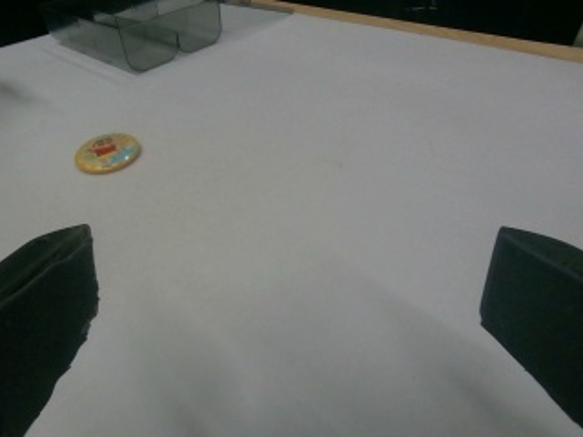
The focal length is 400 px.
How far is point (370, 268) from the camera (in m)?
0.182
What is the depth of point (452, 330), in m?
0.155
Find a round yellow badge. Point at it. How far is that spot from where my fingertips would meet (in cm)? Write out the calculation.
Where the fingertips would meet: pixel (278, 241), depth: about 11.2 cm
Round yellow badge: pixel (110, 152), depth: about 26.8 cm
Ahead = object depth - fingertip depth = 26.8 - 11.2 = 15.6 cm
Right of the fingertips: about -10.2 cm
Down from the fingertips: about -5.1 cm
Total distance = sqrt(ahead^2 + right^2 + down^2) = sqrt(15.6^2 + (-10.2)^2 + (-5.1)^2) = 19.3 cm
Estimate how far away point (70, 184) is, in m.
0.253
